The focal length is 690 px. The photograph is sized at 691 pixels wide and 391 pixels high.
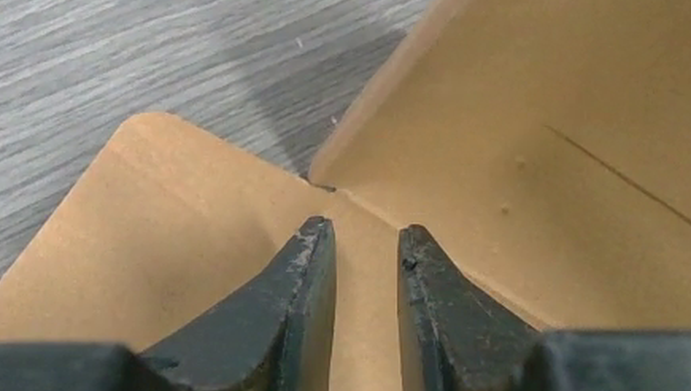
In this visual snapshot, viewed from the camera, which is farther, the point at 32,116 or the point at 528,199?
the point at 528,199

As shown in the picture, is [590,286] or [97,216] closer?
[97,216]

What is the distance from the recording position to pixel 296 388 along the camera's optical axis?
0.084 metres

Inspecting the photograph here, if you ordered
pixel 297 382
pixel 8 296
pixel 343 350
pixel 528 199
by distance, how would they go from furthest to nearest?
1. pixel 528 199
2. pixel 343 350
3. pixel 8 296
4. pixel 297 382

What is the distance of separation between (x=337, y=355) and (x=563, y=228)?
3.24 inches

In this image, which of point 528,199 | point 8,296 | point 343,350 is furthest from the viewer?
point 528,199

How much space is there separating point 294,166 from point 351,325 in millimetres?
47

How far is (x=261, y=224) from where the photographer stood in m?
0.191

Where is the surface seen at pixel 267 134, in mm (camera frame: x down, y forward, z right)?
(-18, 198, -22)

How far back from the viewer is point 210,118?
19.4cm

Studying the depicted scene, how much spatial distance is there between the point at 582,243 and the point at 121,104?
144 mm

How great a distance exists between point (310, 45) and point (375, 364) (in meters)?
0.096

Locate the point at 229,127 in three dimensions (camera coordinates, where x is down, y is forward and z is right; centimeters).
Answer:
(-1.9, 19.5, -3.2)

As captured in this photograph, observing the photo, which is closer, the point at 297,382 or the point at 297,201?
the point at 297,382

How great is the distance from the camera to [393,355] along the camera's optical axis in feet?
0.630

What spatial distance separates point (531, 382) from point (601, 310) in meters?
0.191

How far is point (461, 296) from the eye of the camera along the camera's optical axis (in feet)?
0.330

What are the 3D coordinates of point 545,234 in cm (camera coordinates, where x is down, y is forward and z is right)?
(1.2, 21.2, 6.3)

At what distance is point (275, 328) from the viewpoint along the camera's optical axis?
3.54 inches

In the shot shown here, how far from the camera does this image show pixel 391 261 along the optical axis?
0.200m

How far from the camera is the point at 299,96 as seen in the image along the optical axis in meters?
0.203

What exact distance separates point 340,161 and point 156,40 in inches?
2.49

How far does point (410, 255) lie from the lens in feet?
0.404
